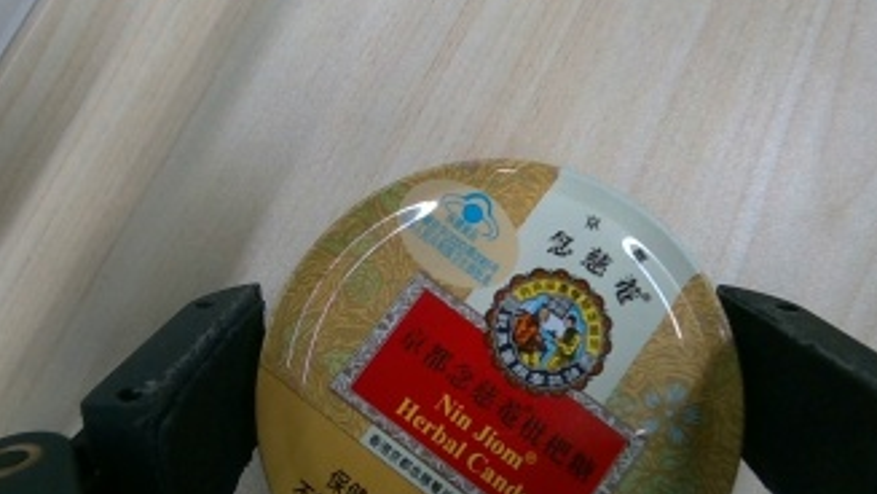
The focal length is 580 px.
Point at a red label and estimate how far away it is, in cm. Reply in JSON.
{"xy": [524, 441], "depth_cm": 8.2}
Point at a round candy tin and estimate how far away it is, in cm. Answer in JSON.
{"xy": [500, 396], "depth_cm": 8.3}
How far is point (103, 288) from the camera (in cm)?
10.8
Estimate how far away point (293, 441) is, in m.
0.080
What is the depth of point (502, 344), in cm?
8.4
